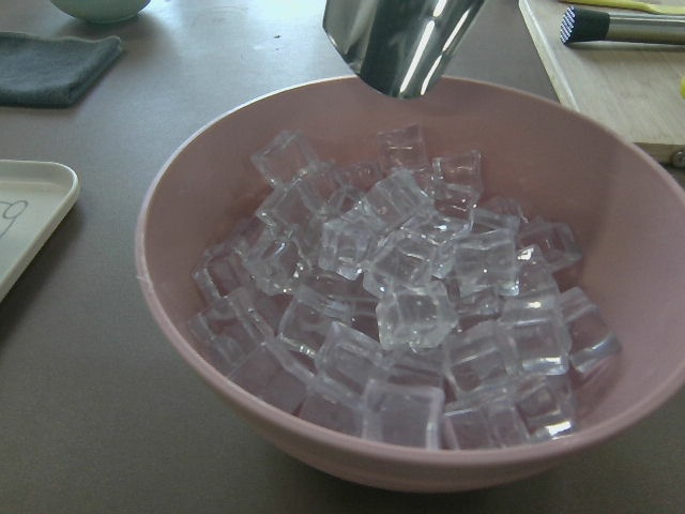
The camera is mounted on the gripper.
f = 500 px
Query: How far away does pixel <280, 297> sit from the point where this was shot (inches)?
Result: I'd say 8.4 in.
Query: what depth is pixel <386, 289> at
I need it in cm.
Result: Maybe 21.2 cm.
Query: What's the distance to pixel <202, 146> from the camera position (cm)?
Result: Around 21.0 cm.
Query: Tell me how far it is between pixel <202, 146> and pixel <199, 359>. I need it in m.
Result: My estimate is 0.111 m.
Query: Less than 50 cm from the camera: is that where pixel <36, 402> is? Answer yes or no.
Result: Yes.
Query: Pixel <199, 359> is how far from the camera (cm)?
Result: Around 12.9 cm.
